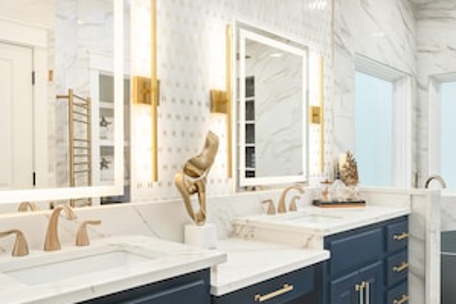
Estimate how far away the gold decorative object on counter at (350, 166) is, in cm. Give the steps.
Opposite edges: (349, 151), (349, 186)
Physical size ≈ 23.6 cm
Apparent size = 186 - 151 = 35 px
Focal length ≈ 440 px
Depth = focal length · physical size / apparent size = 440 · 23.6 / 35 = 296.7 cm
